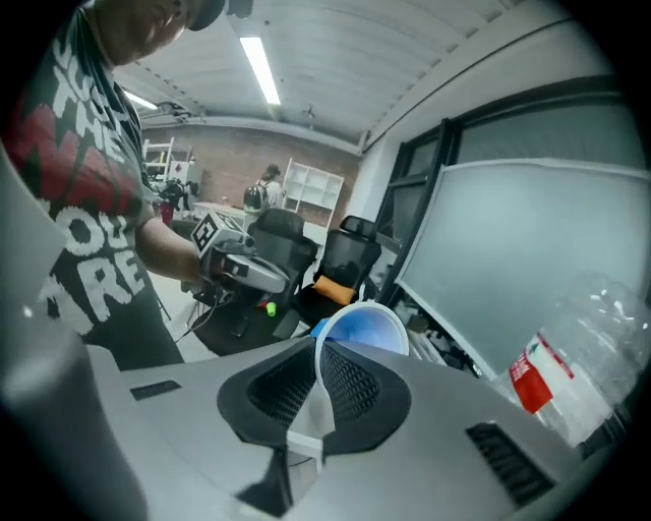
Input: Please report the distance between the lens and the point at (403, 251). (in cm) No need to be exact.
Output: 147 centimeters
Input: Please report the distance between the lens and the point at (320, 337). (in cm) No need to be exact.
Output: 10 centimeters
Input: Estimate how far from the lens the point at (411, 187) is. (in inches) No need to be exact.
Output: 66 inches
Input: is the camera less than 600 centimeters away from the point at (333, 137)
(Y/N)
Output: Y
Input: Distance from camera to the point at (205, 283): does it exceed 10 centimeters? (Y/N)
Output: Y
